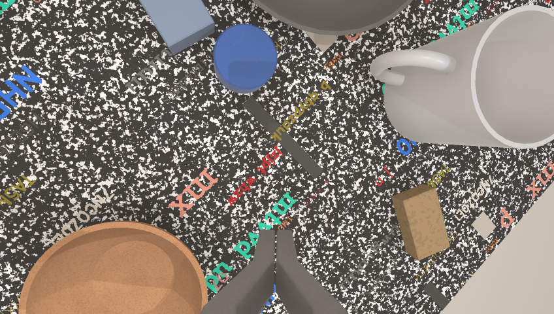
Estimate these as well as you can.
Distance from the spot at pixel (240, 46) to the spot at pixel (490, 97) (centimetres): 20.8 centimeters
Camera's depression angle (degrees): 77 deg
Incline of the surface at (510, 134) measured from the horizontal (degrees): 90 deg
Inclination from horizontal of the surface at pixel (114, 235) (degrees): 53 deg
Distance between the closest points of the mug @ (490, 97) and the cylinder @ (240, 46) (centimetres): 6.7 centimeters
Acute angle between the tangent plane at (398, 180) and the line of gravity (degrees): 90 deg
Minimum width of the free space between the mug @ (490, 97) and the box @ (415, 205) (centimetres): 3.7 centimeters
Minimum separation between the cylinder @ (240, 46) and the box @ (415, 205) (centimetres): 14.9 centimeters
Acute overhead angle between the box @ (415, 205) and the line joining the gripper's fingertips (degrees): 71 deg
